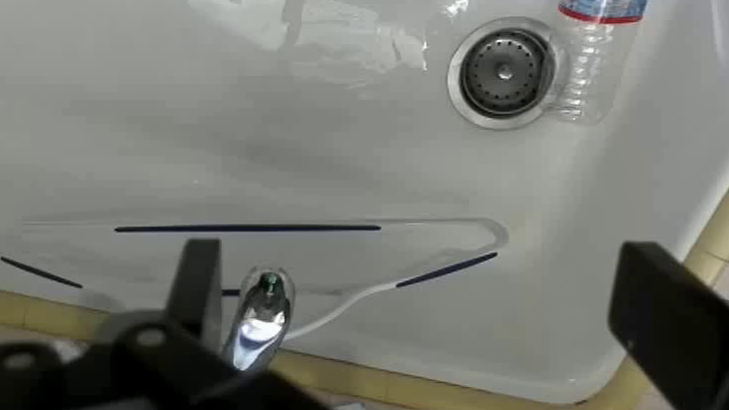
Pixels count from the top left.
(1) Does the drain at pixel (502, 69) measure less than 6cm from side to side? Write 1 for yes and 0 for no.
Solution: 0
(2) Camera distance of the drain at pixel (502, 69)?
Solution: 69.7cm
